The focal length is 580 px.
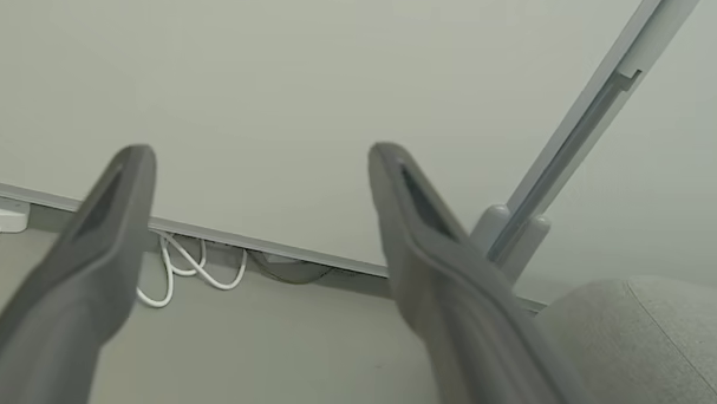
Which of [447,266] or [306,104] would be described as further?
[306,104]

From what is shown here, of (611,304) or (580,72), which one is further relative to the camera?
(580,72)

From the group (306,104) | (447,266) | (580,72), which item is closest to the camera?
(447,266)

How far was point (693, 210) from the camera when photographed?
1.024m

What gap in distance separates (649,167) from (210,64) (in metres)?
0.688

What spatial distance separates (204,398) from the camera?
0.706m

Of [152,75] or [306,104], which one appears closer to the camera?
[152,75]

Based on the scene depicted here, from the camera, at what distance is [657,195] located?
984mm

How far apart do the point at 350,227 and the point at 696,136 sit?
540 millimetres

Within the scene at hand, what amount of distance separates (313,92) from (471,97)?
21.9 centimetres

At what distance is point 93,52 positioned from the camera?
630 mm

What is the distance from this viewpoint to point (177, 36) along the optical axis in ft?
2.111

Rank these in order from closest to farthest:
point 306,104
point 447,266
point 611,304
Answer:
point 447,266
point 611,304
point 306,104

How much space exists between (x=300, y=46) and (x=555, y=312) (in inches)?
16.95

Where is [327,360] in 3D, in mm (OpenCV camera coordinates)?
(-46, 222, 850)

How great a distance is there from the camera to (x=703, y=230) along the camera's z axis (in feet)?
3.469

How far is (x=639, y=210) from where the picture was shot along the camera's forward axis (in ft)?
3.278

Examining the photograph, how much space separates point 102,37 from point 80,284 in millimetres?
640

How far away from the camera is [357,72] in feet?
2.396

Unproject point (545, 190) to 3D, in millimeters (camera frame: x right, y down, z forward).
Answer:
(282, -21, 929)

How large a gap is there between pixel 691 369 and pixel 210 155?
0.564m

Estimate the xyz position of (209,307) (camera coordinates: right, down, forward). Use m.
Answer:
(-0.211, 0.150, 0.820)

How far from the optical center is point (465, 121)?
0.814 meters
